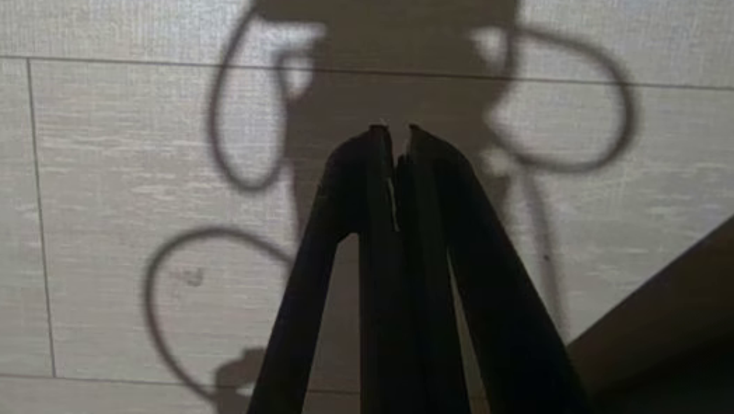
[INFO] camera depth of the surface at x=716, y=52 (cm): 48
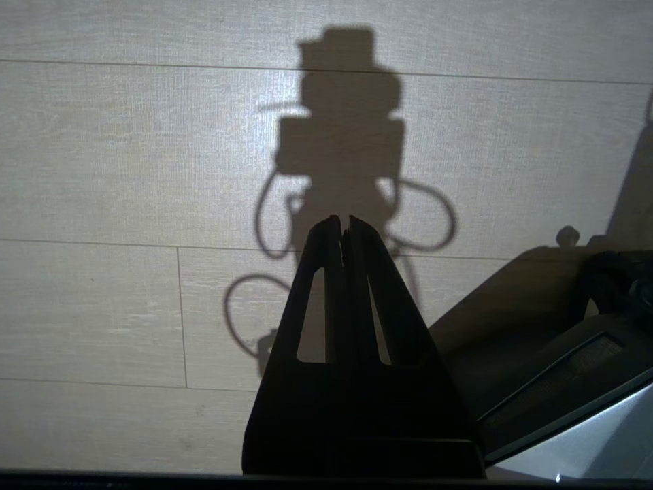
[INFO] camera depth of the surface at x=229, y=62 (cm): 45
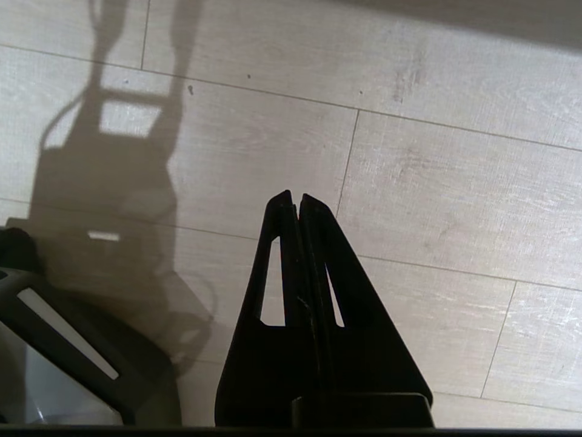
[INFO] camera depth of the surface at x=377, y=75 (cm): 52
